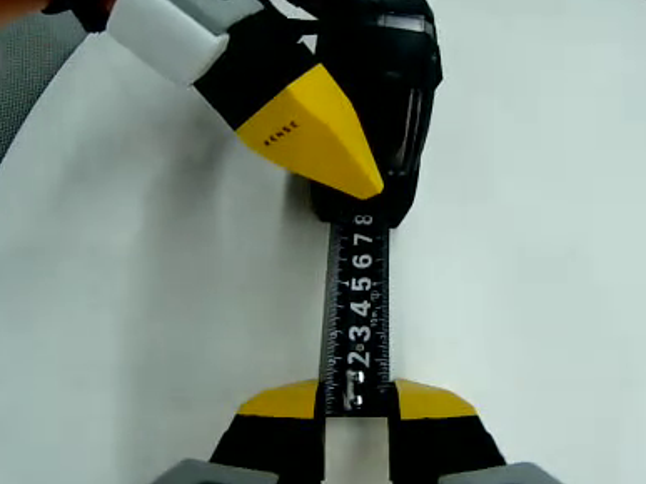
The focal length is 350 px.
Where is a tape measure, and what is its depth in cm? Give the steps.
Location: (356, 352)
Endpoints: (326, 315), (388, 315)
Size in pixels = 388 - 326 = 62 px
True size ≈ 2.2 cm
Distance = focal length × true size / size in pixels = 350 × 2.2 / 62 = 12.4 cm
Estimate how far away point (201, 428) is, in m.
0.11
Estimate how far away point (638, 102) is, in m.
0.23
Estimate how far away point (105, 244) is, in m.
0.15
